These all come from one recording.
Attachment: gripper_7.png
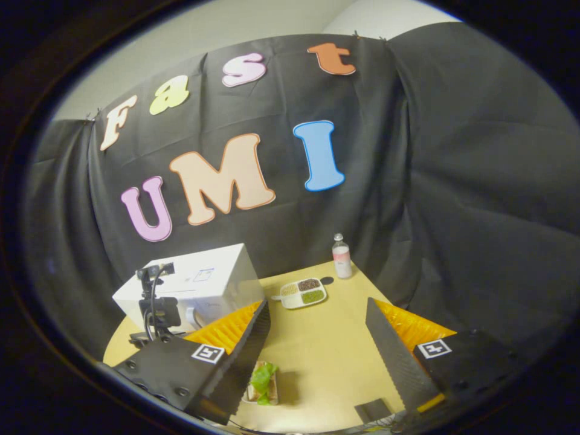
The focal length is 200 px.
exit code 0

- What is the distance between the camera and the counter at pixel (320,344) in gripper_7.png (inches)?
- Looks like 15.7 inches.
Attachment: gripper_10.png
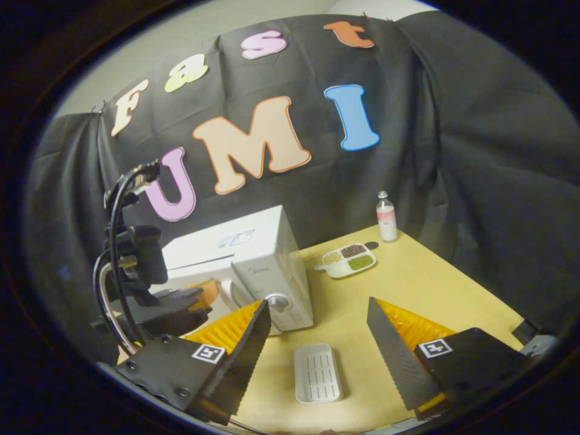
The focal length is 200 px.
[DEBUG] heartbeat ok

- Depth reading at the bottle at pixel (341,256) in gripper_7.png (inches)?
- About 25.0 inches from the camera.
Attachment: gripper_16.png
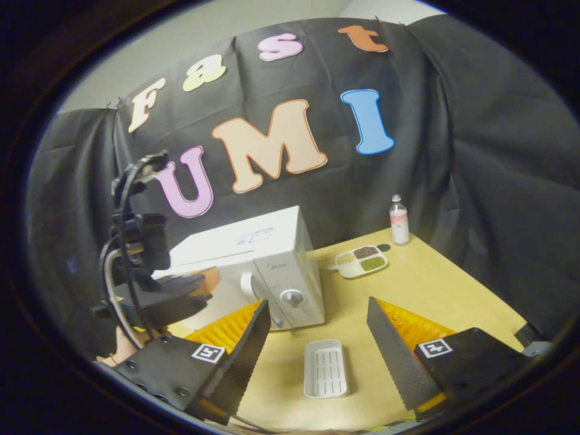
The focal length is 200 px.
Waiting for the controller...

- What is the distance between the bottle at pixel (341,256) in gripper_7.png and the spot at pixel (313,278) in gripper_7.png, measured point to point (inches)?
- Around 6.3 inches, point to point.
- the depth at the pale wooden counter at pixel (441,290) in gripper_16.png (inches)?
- 12.9 inches or so.
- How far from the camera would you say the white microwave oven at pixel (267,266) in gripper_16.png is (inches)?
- I'd say 13.1 inches.
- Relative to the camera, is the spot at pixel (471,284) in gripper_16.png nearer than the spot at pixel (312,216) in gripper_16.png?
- Yes.
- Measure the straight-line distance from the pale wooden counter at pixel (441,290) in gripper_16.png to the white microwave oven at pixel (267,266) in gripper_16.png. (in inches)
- I'd say 16.4 inches.
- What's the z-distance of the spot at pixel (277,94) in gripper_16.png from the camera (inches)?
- About 22.7 inches from the camera.
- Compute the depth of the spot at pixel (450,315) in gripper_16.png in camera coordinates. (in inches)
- Roughly 9.7 inches.
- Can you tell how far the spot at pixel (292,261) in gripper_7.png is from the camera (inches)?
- It's about 31.2 inches away.
